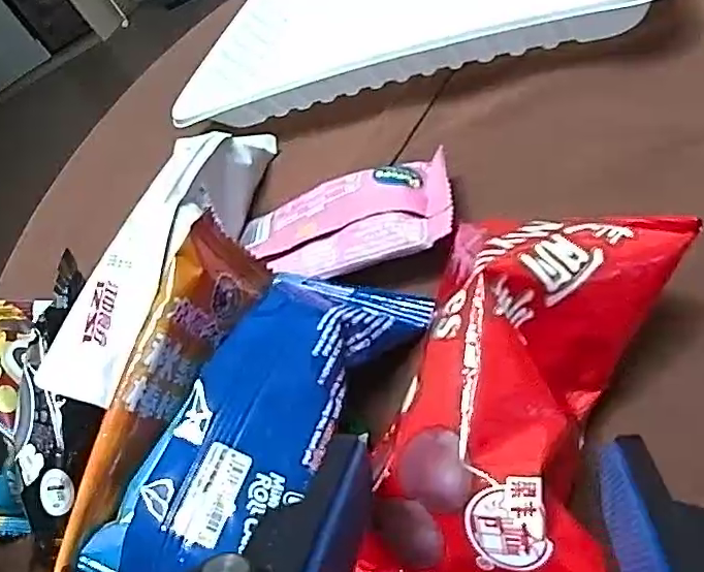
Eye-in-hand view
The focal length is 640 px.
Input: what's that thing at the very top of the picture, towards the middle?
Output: it's a white plastic tray with ridged sides.
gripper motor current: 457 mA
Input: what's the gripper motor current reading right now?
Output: the gripper motor current is 457 mA.
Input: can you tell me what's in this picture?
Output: a bunch of colourful snack packets, including red, blue, orange, white and pink ones, on a brown table with a white plastic tray behind them and the gripper's jaws at the bottom.
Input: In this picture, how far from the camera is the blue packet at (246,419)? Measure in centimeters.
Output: About 16.8 centimetres
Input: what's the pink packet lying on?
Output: the pink packet is lying on a brown table.
